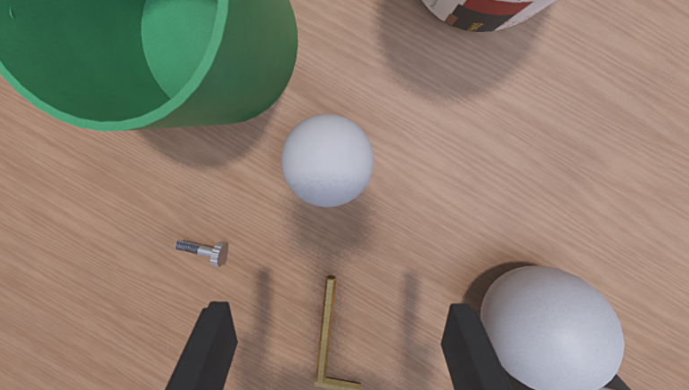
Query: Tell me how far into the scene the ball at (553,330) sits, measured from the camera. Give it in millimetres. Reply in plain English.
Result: From the viewpoint of this photo, the ball at (553,330) is 134 mm away.
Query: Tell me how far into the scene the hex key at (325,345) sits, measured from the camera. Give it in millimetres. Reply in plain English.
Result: From the viewpoint of this photo, the hex key at (325,345) is 200 mm away.
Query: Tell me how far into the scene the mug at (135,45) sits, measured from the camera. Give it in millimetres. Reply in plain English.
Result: From the viewpoint of this photo, the mug at (135,45) is 164 mm away.
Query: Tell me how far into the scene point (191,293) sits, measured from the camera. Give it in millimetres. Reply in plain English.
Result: From the viewpoint of this photo, point (191,293) is 208 mm away.
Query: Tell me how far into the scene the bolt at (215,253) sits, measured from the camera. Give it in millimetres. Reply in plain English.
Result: From the viewpoint of this photo, the bolt at (215,253) is 184 mm away.
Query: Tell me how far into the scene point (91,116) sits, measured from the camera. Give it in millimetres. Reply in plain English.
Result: From the viewpoint of this photo, point (91,116) is 107 mm away.
